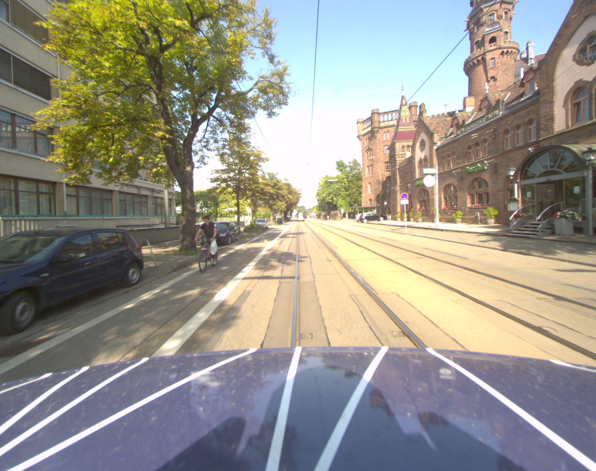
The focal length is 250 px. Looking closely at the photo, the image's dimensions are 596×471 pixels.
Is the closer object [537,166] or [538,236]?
[538,236]

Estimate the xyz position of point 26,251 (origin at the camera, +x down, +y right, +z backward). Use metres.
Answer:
(0.28, -4.97, -4.72)

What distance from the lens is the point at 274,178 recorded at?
49.3 metres

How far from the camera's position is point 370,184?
2220 inches

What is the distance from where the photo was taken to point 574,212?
43.8ft

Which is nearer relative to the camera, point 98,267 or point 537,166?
point 98,267

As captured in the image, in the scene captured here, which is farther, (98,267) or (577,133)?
(577,133)

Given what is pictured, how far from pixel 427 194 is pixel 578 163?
1808 cm

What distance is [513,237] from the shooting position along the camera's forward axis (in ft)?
42.5

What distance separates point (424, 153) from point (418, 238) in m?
16.1

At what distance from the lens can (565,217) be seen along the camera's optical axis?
1130 centimetres

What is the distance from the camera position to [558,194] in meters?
14.0

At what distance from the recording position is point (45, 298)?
4.31 metres

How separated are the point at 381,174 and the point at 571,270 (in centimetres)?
4860

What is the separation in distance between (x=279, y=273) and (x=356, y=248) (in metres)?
5.99

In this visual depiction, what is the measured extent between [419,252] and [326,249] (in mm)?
4127

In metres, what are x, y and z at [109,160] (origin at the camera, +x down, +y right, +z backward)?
(-3.35, -8.37, -11.18)

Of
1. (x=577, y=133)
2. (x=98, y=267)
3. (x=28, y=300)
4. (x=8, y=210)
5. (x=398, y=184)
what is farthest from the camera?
(x=398, y=184)

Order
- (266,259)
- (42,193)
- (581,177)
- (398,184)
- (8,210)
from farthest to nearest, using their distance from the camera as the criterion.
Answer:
(398,184) → (42,193) → (8,210) → (581,177) → (266,259)

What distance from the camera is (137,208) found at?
2941 cm

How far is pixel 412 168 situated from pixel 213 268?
1253 inches

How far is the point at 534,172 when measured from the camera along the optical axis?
43.8 feet

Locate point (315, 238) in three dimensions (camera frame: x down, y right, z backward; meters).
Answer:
(0.15, 1.32, -18.84)
